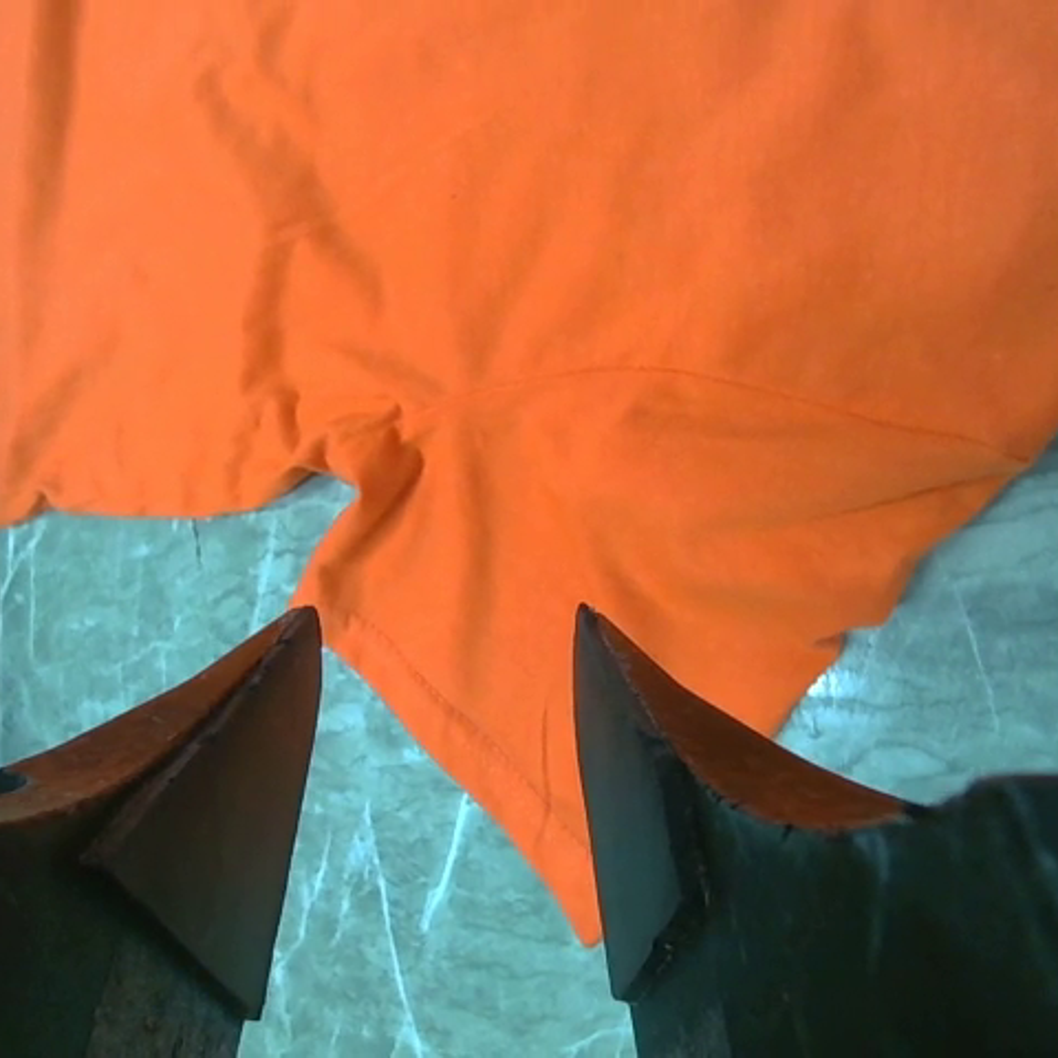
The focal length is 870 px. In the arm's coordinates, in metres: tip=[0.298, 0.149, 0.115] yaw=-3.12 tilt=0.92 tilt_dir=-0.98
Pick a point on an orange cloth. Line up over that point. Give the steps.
Orange cloth: at (668, 314)
Spot straight below the gripper: (661, 556)
Offset right in the image ≈ -0.004 m
Offset up in the image ≈ 0.062 m
Image right, in the arm's axes = (cos(yaw), sin(yaw)) = (cos(-3.12), sin(-3.12)) = (-1.000, -0.022)
Image up, in the arm's axes = (-sin(yaw), cos(yaw)) = (0.022, -1.000)
Move = offset right · image right + offset up · image up = -0.004 · (-1.000, -0.022) + 0.062 · (0.022, -1.000) = (0.005, -0.062) m
Target = tip + move = (0.298, 0.149) + (0.005, -0.062) = (0.303, 0.087) m
Distance to move = √(0.005² + (-0.062)²) = 0.062 m
Lined up to begin with (within 0.02 m)? 0.062 ≥ 0.02, so no
